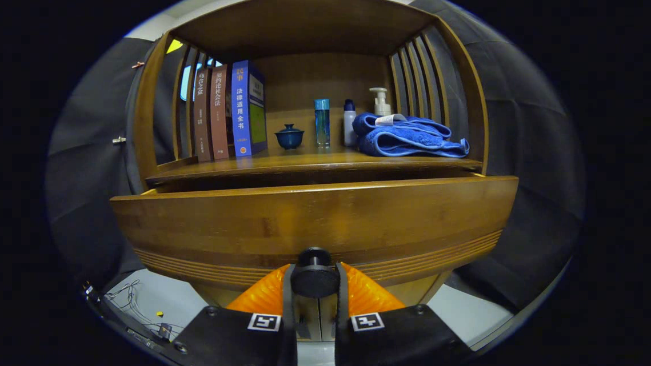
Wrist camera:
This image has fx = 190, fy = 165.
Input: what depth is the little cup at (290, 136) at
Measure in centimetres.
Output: 40.7 centimeters.
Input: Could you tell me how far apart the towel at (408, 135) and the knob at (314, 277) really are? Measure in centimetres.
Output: 23.2 centimeters.
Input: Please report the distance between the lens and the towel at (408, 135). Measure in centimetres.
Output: 23.7 centimeters.
